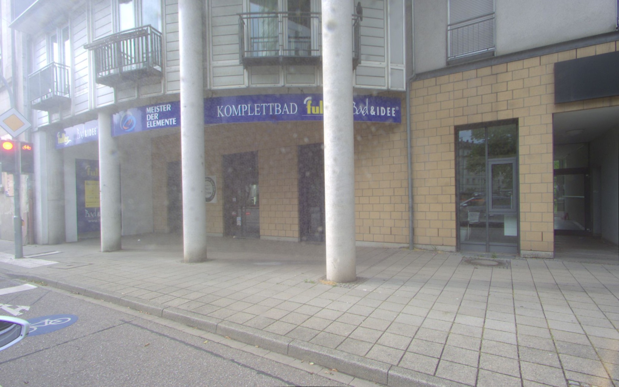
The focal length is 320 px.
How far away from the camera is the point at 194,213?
7.11 meters

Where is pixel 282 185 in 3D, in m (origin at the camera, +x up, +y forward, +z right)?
(0.44, 10.39, -0.90)

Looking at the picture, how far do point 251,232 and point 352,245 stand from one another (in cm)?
895

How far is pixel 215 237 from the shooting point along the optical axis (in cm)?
1168

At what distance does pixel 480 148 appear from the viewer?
1124cm

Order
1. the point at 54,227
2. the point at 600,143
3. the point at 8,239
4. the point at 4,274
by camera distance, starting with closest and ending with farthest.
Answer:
the point at 4,274, the point at 600,143, the point at 54,227, the point at 8,239

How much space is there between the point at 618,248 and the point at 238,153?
37.8 feet

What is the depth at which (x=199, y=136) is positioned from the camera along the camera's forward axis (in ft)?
23.5

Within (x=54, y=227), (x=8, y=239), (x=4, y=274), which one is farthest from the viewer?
(x=8, y=239)

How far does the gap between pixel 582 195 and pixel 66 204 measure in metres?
19.3

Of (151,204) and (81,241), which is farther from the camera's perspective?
(151,204)

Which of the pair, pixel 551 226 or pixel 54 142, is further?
pixel 54 142

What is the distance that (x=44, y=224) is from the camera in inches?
431

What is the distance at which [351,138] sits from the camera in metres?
5.18

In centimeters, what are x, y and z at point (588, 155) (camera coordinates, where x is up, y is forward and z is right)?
(147, 1108, 976)

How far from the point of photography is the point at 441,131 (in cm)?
778

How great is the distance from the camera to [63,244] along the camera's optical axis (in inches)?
420

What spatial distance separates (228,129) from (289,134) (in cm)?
280

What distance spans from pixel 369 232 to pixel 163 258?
5.33 meters

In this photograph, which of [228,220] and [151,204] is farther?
[151,204]

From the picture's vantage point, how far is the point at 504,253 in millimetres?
7452

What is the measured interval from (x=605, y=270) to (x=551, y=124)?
2931 mm

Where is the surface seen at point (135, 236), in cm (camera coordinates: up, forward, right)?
(-140, 1224, -674)
